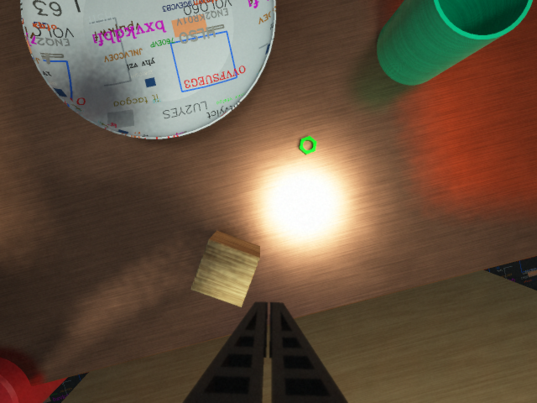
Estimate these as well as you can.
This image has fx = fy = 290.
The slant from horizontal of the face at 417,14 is 90 deg.
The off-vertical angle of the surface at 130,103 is 72 deg.
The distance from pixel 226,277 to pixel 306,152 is 14.3 centimeters.
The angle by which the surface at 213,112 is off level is 31 deg.
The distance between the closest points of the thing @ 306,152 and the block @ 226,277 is 10.6 centimeters.
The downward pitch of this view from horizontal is 86 deg.
